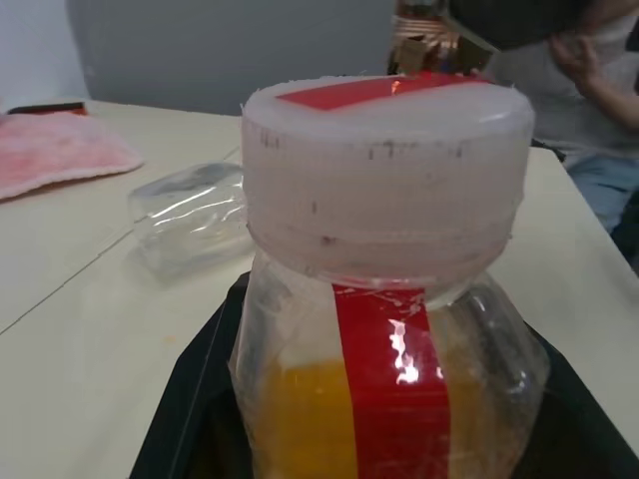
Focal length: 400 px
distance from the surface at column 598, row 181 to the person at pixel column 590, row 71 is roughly 10.1 inches
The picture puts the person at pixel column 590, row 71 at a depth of 35.0 inches.
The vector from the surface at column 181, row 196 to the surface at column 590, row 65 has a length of 39.7 inches.
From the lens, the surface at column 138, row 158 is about 18.0 inches away.
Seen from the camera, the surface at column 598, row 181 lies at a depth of 37.3 inches.
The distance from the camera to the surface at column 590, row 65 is 34.6 inches.
